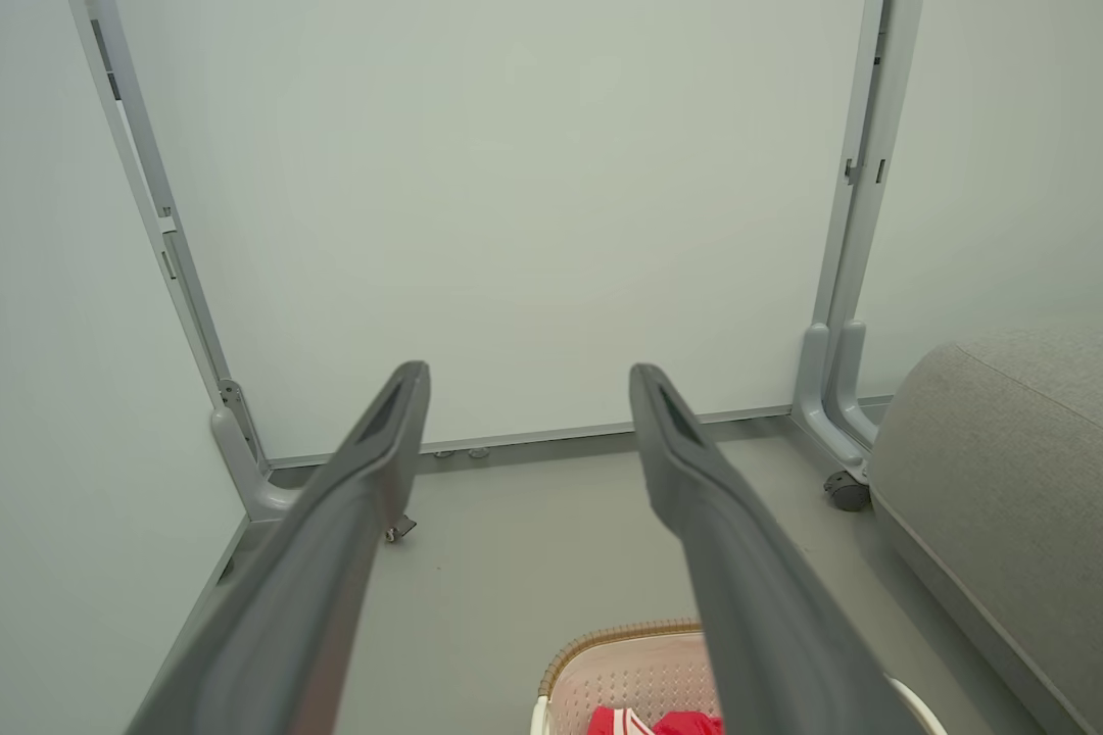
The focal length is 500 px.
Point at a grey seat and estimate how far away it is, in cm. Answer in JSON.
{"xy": [1020, 450], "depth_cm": 44.1}
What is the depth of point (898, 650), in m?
0.556
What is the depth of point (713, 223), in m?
0.742
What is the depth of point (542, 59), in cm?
63.2
